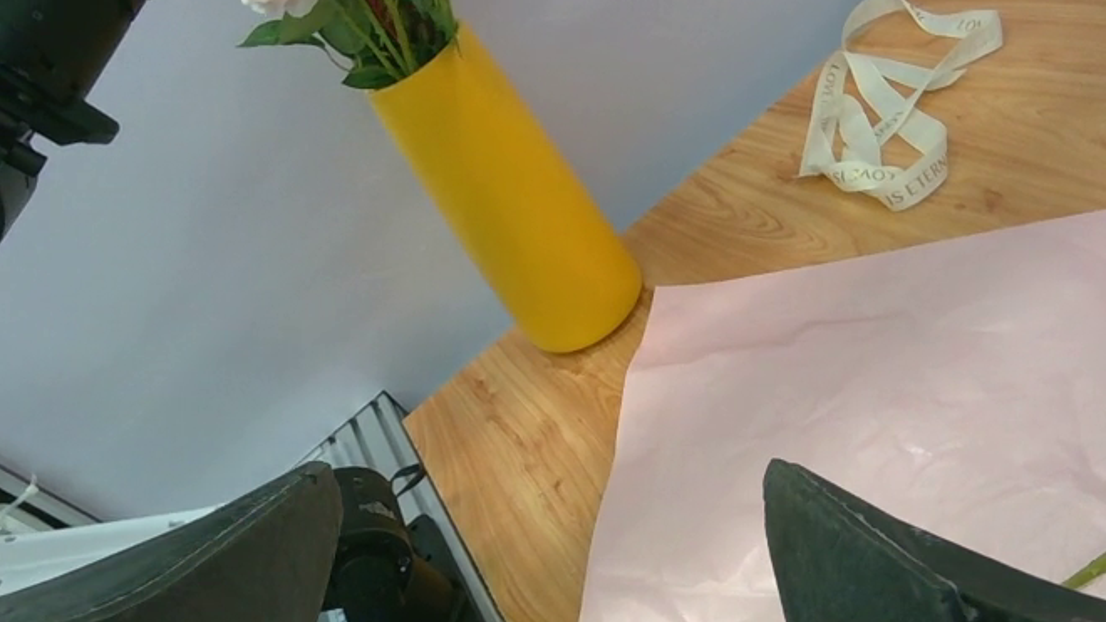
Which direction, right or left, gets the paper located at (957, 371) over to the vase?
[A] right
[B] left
[B]
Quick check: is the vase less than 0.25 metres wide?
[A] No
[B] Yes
[B]
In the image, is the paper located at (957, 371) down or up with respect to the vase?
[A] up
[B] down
[B]
